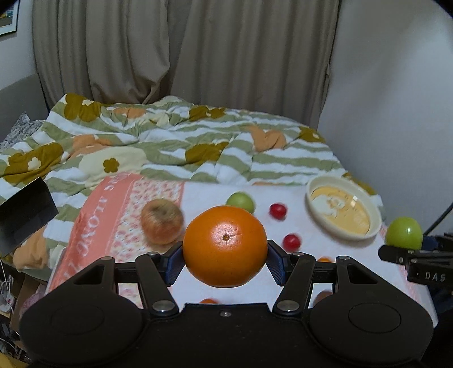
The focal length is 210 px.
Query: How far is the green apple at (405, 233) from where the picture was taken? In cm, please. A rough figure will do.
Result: Close to 17 centimetres.
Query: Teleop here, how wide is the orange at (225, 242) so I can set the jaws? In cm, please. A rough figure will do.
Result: Best guess: 5 centimetres.
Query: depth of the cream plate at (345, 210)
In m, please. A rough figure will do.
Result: That's 0.45 metres.
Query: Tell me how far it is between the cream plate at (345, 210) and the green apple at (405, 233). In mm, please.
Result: Estimated: 291 millimetres.
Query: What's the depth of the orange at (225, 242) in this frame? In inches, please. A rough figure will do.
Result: I'd say 5 inches.
